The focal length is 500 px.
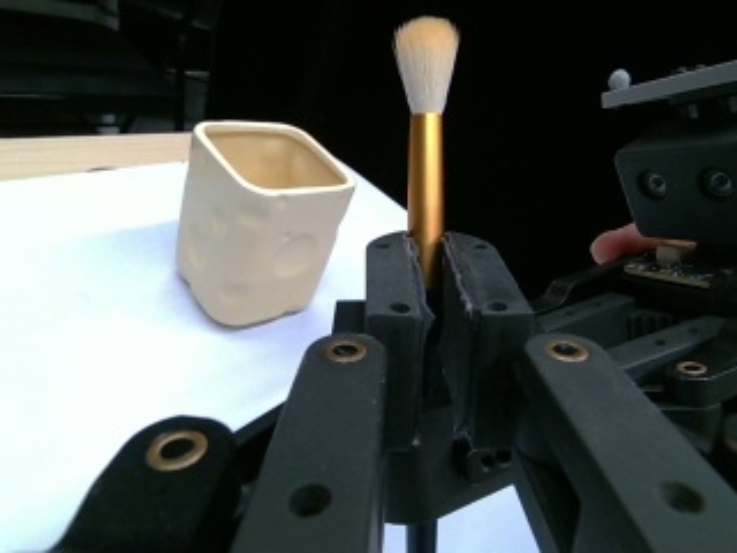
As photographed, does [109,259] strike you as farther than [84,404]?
Yes

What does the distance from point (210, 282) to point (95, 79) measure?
98.0 centimetres

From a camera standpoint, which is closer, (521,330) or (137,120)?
(521,330)

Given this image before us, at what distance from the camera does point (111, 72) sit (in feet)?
3.596

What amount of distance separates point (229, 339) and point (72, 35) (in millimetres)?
1170

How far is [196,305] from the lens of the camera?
1.118ft

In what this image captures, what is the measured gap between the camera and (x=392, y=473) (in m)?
0.099

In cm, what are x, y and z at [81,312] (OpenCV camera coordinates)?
(-17.2, 2.1, 30.6)

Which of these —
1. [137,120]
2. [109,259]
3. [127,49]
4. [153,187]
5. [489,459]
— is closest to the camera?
[489,459]

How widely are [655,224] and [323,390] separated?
125 mm

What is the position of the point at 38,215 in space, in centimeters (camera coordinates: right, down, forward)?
(-23.2, -4.3, 36.0)

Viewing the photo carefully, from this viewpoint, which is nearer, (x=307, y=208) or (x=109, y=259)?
(x=307, y=208)

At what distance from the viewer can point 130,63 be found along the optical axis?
1.151 metres

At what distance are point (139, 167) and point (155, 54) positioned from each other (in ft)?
4.150

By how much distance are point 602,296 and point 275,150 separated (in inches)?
9.99

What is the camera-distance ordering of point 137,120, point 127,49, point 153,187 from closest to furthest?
1. point 153,187
2. point 127,49
3. point 137,120

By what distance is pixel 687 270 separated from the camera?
0.139 m

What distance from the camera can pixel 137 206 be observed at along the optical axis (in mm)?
403

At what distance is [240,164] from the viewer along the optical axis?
0.339m

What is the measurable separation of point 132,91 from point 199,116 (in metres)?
0.687

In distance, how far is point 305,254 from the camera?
31.9 cm

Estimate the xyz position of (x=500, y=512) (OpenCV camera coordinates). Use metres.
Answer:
(0.078, 0.139, 0.289)

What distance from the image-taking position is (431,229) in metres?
0.110
